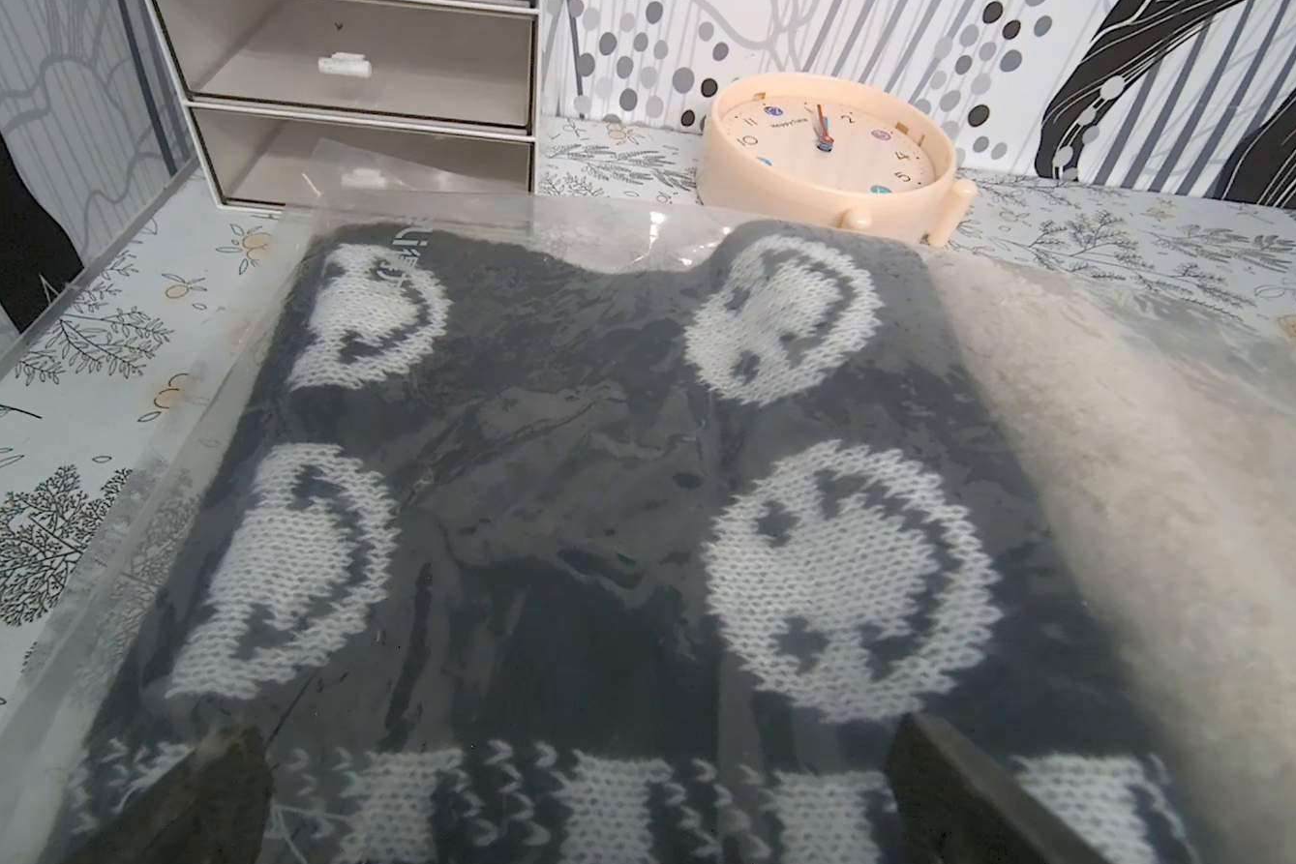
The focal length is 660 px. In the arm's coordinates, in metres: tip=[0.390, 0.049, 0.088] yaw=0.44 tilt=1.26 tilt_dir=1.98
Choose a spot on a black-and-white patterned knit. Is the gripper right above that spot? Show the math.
Black-and-white patterned knit: at (534, 437)
Spot straight below the gripper: (556, 810)
Error right in the picture ~ -0.006 m
Error up in the picture ~ 0.084 m
Picture right, in the arm's axes = (cos(yaw), sin(yaw)) = (cos(0.44), sin(0.44)) = (0.905, 0.426)
Picture up, in the arm's axes = (-sin(yaw), cos(yaw)) = (-0.426, 0.905)
Move = error right * picture right + error up * picture up = -0.006 * (0.905, 0.426) + 0.084 * (-0.426, 0.905) = (-0.041, 0.073) m
Target = tip + move = (0.390, 0.049) + (-0.041, 0.073) = (0.349, 0.122) m
Distance to move = sqrt((-0.041)**2 + 0.073**2) = 0.084 m
Lined up (within 0.02 m)? 0.084 >= 0.02, so no
